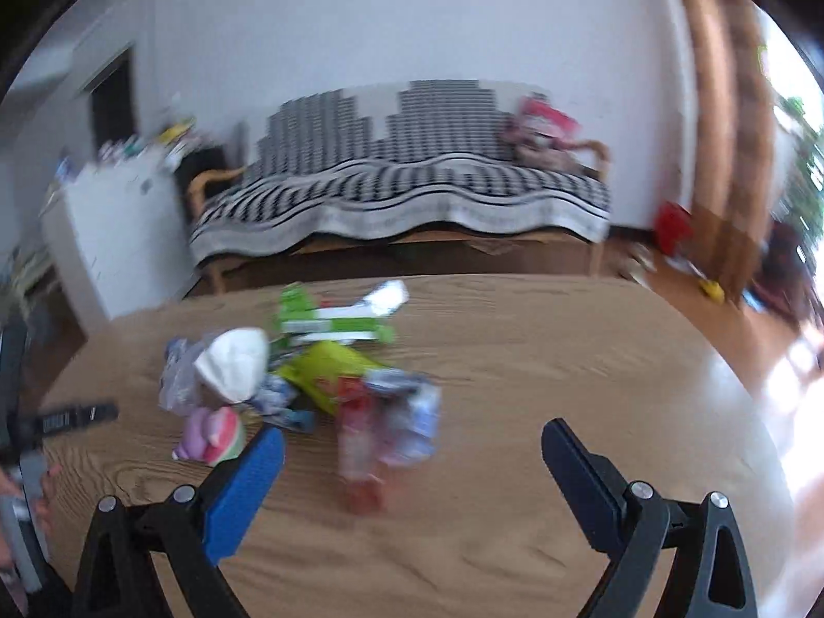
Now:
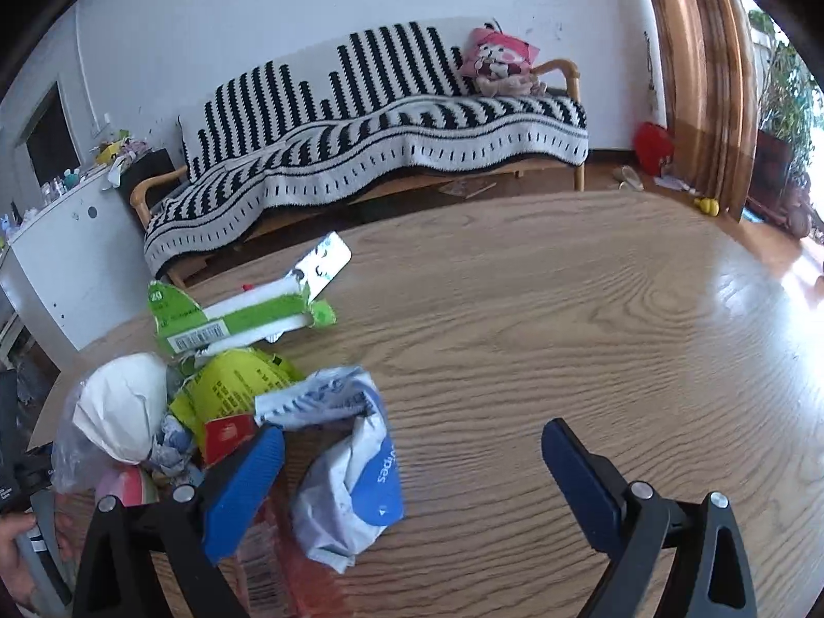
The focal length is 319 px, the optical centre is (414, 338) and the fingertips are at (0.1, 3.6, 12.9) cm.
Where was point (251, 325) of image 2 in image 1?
[339, 330]
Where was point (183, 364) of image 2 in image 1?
[281, 343]
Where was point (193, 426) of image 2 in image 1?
[297, 382]
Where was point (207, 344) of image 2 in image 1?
[304, 333]
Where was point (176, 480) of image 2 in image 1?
[271, 418]
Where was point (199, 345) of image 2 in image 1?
[302, 334]
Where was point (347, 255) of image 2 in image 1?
[403, 298]
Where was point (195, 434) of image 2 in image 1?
[299, 387]
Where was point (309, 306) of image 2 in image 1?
[376, 327]
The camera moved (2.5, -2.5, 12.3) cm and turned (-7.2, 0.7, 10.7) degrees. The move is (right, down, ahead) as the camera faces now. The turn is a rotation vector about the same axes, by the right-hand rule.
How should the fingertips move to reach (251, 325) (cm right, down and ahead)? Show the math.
Same point in image 1: (339, 330)
Lens distortion: too large to triangulate
Depth by eye: about 18.6 cm
Right of the camera: about -10.5 cm
Down from the camera: about -0.8 cm
From the fingertips = (right, down, depth) - fingertips = (-10.5, -0.8, 18.6) - (0.1, 3.6, 12.9) = (-10.6, -4.4, 5.7) cm
Between the fingers? no
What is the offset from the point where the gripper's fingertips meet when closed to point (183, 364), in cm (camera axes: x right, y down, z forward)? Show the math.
Same point in image 1: (281, 343)
Lens distortion: too large to triangulate
Depth by eye: about 18.5 cm
Right of the camera: about -16.6 cm
Down from the camera: about 1.9 cm
From the fingertips = (right, down, depth) - fingertips = (-16.6, 1.9, 18.5) - (0.1, 3.6, 12.9) = (-16.7, -1.7, 5.6) cm
Between the fingers? no
